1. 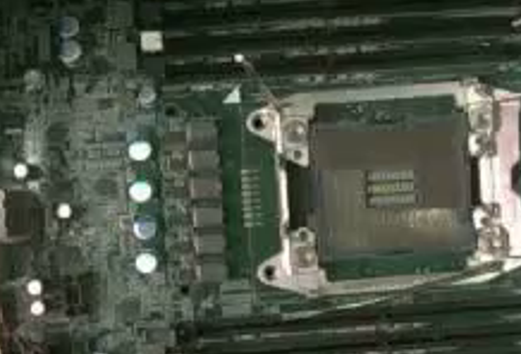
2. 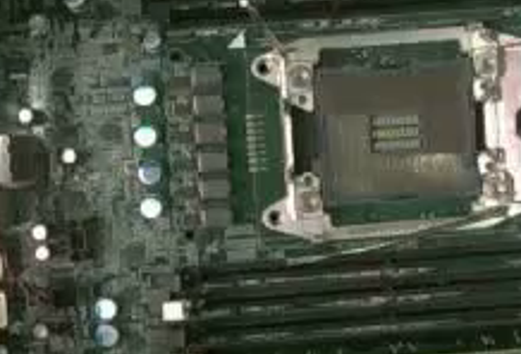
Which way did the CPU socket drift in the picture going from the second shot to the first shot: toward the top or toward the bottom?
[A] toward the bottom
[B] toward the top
[A]
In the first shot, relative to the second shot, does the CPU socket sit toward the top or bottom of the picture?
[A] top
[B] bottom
[B]
